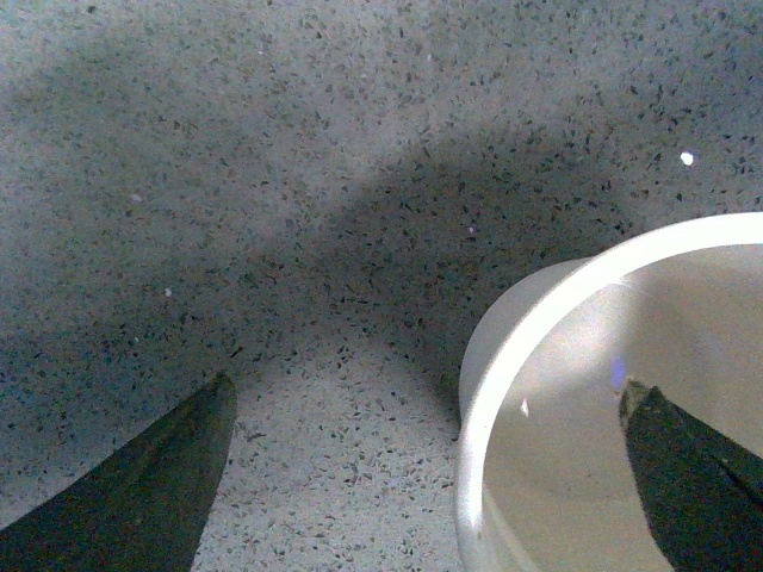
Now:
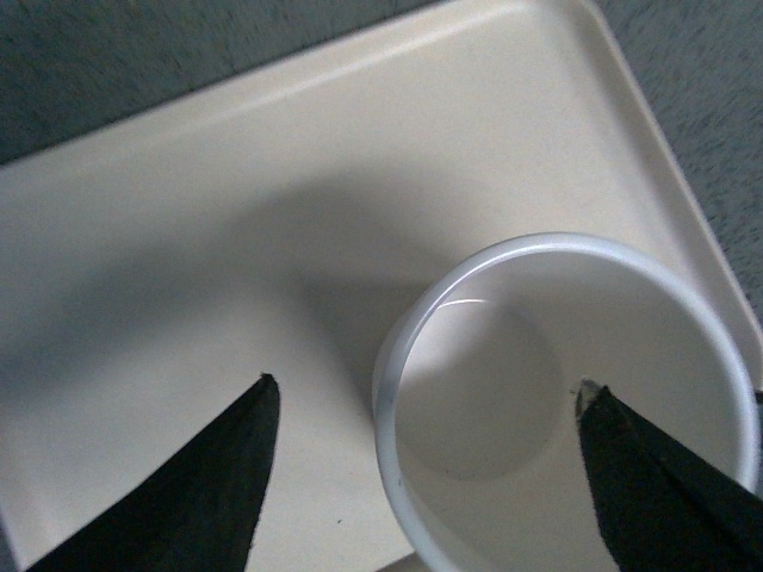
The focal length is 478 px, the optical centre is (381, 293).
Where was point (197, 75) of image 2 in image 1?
out of view
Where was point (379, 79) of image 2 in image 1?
out of view
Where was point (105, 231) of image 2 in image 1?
out of view
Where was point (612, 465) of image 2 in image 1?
on the gripper
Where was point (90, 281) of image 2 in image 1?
out of view
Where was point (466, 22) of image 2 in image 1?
out of view
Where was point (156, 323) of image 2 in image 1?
out of view
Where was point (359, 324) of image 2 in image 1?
out of view
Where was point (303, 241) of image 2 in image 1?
out of view
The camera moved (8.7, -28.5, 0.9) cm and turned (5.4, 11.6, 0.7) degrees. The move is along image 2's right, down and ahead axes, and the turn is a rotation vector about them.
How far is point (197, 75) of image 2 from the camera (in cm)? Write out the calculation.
Match in image 1: out of view, so can't triangulate
Depth by eye ≈ 20.0 cm
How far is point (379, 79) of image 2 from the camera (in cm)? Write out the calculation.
Match in image 1: out of view, so can't triangulate
Depth by eye ≈ 21.1 cm
